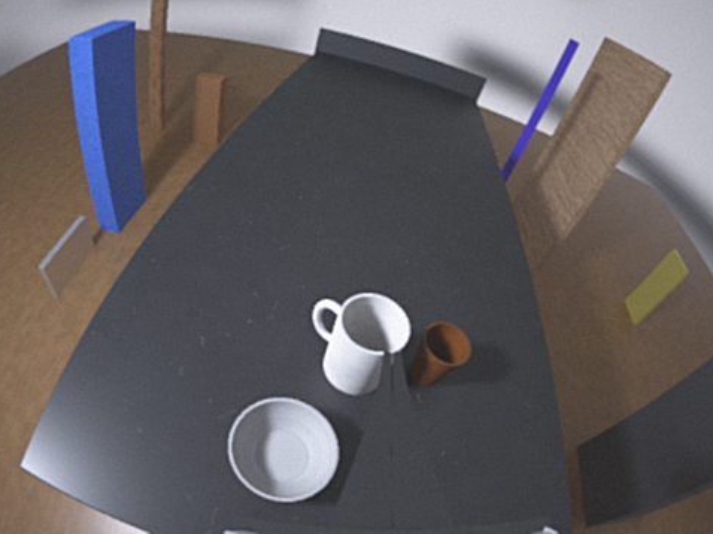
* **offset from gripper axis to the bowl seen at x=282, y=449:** 0.128 metres to the left, 0.231 metres down.
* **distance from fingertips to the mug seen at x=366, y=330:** 0.340 metres.
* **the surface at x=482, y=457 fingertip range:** 0.381 metres.
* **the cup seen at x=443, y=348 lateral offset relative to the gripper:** 0.074 metres to the right.
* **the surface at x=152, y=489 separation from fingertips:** 0.362 metres.
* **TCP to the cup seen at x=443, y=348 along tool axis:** 0.309 metres.
